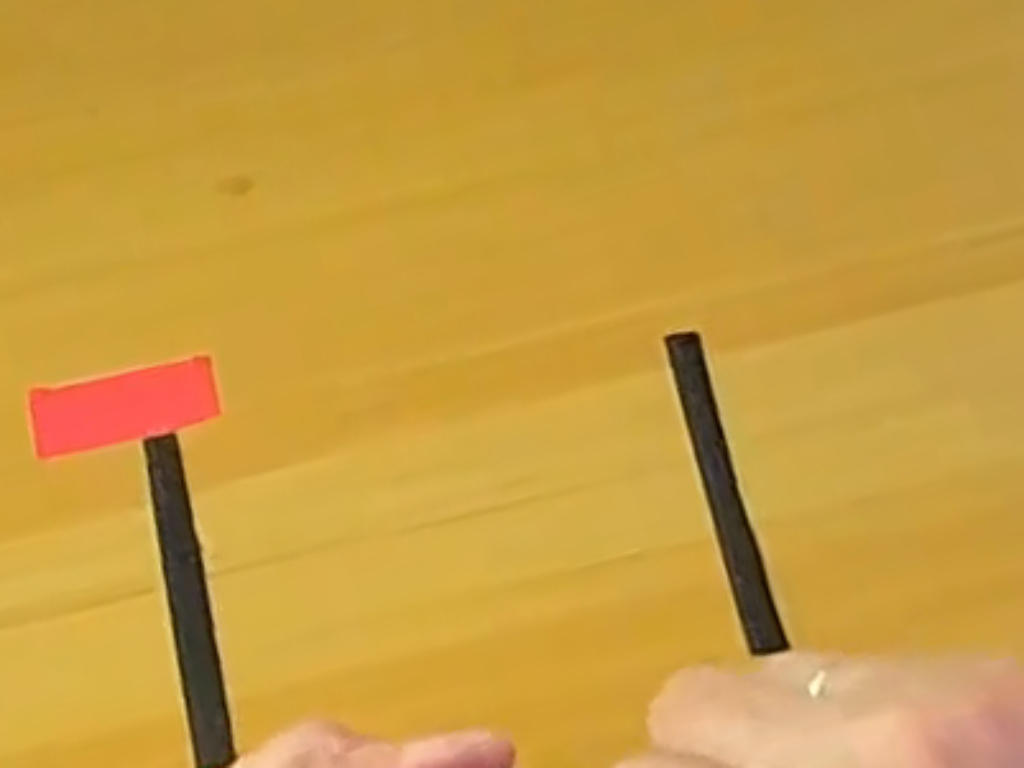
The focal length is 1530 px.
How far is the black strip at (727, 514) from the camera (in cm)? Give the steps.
Endpoints: (678, 331), (770, 654)
Actual size ~ 8.6 cm
Apparent size = sqrt((770 - 678)**2 + (654 - 331)**2) = 336 px
Depth = focal length * actual size / apparent size = 1530 * 8.6 / 336 = 39.2 cm
